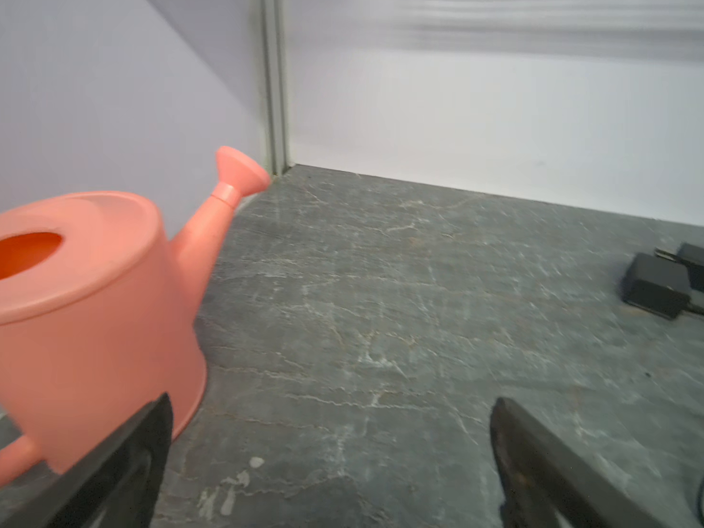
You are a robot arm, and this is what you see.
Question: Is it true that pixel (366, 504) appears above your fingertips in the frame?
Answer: no

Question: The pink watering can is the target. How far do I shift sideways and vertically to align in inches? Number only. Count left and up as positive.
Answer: (3.9, 0.5)

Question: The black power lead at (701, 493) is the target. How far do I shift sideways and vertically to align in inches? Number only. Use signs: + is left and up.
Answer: (-7.9, -4.0)

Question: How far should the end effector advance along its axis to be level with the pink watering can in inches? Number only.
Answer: 1.6

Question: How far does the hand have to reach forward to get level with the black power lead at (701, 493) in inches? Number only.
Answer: 1.2

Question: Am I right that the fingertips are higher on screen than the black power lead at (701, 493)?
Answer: yes

